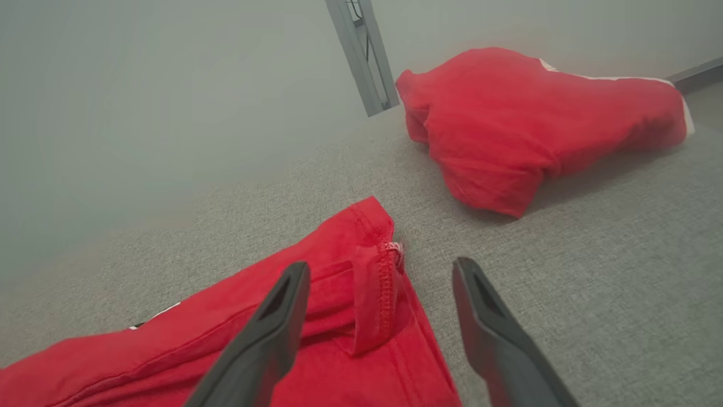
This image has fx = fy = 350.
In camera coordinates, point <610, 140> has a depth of 186 mm.
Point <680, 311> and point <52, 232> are 941 mm apart.
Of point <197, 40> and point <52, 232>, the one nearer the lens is point <197, 40>.
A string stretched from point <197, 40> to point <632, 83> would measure 611 mm.
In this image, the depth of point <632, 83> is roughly 211 mm.
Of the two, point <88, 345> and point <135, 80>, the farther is point <135, 80>.
